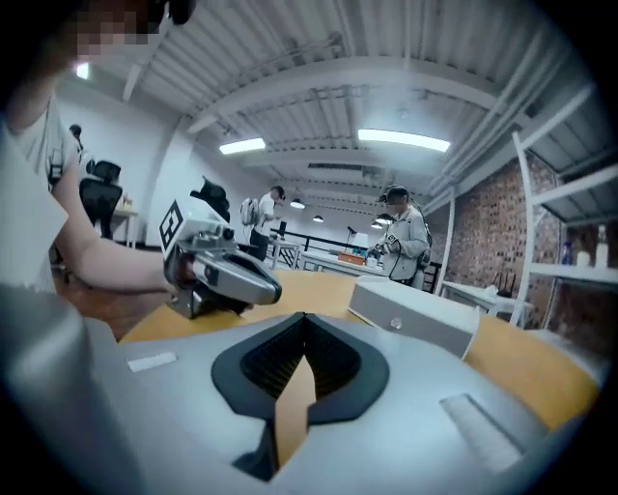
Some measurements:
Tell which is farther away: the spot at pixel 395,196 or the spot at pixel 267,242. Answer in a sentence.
It's the spot at pixel 267,242.

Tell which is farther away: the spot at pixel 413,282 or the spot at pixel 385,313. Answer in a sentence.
It's the spot at pixel 413,282.

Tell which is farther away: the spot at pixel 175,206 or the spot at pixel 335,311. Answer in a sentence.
It's the spot at pixel 335,311.

